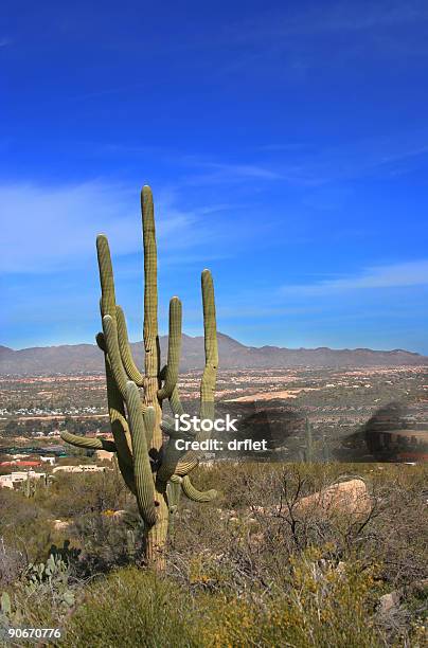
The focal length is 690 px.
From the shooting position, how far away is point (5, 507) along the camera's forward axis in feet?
49.4

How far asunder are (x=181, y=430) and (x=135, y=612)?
320 cm

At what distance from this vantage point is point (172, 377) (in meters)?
8.32

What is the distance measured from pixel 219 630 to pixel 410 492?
6255mm

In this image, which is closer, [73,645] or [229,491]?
[73,645]

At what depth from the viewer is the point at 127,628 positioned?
4.48 metres

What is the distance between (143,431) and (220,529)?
1564mm

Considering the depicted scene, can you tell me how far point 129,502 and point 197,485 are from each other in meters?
1.97

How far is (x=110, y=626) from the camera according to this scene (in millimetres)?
4535

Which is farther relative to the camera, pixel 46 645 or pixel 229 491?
pixel 229 491

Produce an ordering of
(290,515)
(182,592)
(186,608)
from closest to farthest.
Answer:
(186,608) < (182,592) < (290,515)

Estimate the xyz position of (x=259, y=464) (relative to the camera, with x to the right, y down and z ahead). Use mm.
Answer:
(1005, 3133, 15414)

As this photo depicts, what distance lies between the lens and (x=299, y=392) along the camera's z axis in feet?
122

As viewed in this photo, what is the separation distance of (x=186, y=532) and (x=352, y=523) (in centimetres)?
245

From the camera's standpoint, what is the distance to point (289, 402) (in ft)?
96.1

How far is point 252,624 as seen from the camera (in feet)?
13.5

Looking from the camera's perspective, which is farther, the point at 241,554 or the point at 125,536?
the point at 125,536

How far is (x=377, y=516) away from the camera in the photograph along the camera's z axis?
25.5ft

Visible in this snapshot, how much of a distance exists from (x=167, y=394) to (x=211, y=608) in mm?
3512

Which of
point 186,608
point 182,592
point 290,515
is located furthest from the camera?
point 290,515

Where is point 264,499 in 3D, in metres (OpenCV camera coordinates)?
(0.65, 2.28, 8.97)

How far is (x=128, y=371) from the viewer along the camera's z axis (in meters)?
8.59

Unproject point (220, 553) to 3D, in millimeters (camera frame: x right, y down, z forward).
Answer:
(73, 2429, 7312)
